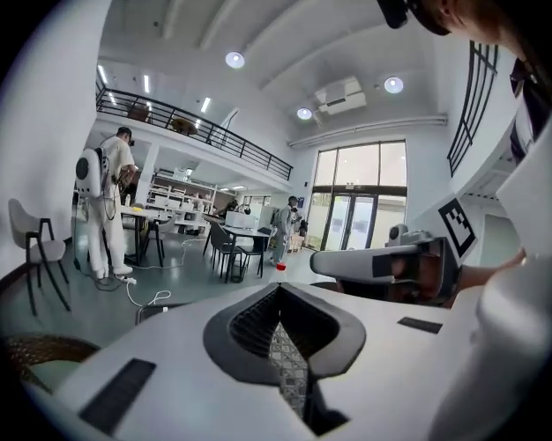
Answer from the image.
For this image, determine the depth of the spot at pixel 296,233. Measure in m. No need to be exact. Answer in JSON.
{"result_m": 4.61}
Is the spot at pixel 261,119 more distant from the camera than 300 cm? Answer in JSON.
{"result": true}
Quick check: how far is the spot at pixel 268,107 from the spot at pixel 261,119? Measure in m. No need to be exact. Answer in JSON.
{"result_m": 0.59}
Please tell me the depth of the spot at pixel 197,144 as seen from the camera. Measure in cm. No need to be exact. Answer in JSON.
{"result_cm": 307}
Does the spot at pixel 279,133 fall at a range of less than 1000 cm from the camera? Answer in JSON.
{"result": true}
